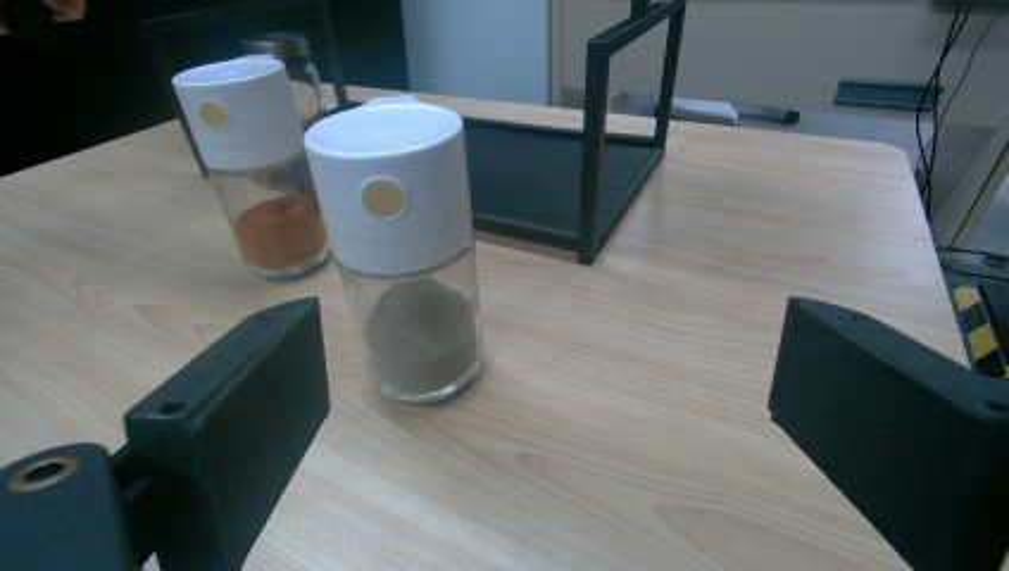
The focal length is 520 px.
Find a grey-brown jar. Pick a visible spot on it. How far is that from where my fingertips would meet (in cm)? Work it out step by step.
Where the fingertips would meet: pixel (544, 325), depth ≈ 11.2 cm
Grey-brown jar: pixel (405, 255), depth ≈ 20.6 cm
Forward = object depth - fingertip depth = 20.6 - 11.2 = 9.4 cm
Right of the fingertips ≈ -4.7 cm
Down from the fingertips ≈ -2.1 cm
Total distance = sqrt(forward^2 + right^2 + down^2) = sqrt(9.4^2 + (-4.7)^2 + (-2.1)^2) = 10.7 cm
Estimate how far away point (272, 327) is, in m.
0.083
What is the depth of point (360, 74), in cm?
161.8
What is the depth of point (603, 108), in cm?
28.5
